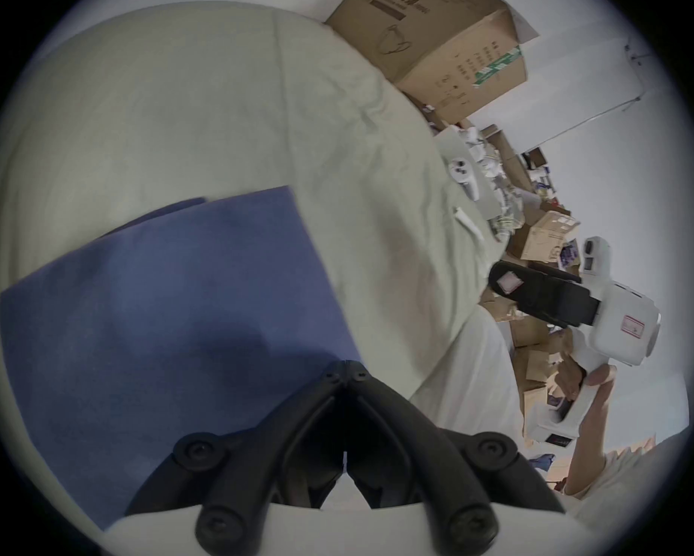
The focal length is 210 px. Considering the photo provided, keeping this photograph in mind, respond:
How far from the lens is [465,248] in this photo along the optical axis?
13.31 inches

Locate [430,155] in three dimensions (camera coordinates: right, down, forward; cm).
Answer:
(18.2, -26.5, 39.1)

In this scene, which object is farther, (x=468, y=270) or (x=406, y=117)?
(x=406, y=117)

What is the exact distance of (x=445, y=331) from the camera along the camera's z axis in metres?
0.247

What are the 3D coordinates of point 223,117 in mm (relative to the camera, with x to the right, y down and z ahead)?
(-113, -147, 137)

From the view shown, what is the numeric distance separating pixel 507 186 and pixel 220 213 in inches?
36.28

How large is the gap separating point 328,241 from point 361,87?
37.8 centimetres

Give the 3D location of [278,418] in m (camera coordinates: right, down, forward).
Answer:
(-0.024, 0.049, 0.062)

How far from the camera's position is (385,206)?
23.4cm

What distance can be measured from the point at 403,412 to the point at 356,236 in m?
0.156

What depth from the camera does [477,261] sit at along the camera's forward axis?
0.358 m

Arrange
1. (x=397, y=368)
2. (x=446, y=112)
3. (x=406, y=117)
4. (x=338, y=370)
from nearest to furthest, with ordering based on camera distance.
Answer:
(x=338, y=370), (x=397, y=368), (x=406, y=117), (x=446, y=112)

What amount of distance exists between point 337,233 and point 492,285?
173 mm

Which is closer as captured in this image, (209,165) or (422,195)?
(209,165)

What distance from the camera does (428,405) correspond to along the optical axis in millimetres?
203

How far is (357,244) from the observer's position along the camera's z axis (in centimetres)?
19.1

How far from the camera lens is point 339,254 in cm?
17.7

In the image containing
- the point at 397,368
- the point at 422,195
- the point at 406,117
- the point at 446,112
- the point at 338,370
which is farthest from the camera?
the point at 446,112

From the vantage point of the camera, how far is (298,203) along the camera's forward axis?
163 millimetres

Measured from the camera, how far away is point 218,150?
0.429ft

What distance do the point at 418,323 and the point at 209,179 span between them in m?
0.234

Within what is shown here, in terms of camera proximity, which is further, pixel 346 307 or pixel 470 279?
pixel 470 279

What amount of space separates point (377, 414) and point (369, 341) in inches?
4.28
